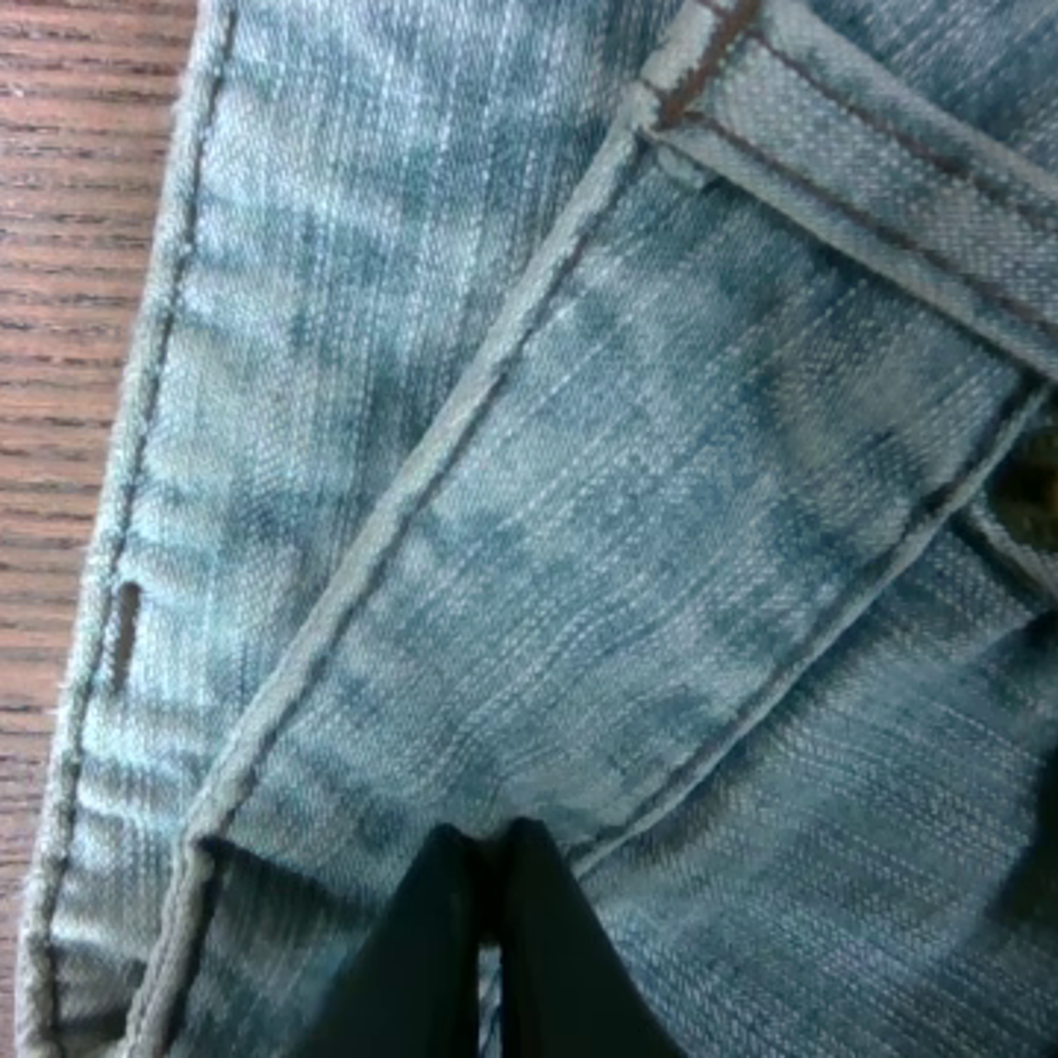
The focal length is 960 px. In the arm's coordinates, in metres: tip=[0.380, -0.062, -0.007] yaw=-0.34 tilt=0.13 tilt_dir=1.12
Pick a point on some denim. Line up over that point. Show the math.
Denim: pixel (650, 283)
Going straight down, the gripper lands at: (487, 869)
Error right in the picture ~ 0.012 m
Error up in the picture ~ 0.057 m
Picture right, in the arm's axes = (cos(yaw), sin(yaw)) = (cos(-0.34), sin(-0.34)) = (0.943, -0.333)
Picture up, in the arm's axes = (-sin(yaw), cos(yaw)) = (0.333, 0.943)
Move = error right * picture right + error up * picture up = 0.012 * (0.943, -0.333) + 0.057 * (0.333, 0.943) = (0.030, 0.050) m
New position = tip + move = (0.380, -0.062) + (0.030, 0.050) = (0.410, -0.012) m
Distance to move = sqrt(0.030**2 + 0.050**2) = 0.058 m
Lined up before the move (within 0.02 m)? 0.058 >= 0.02, so no
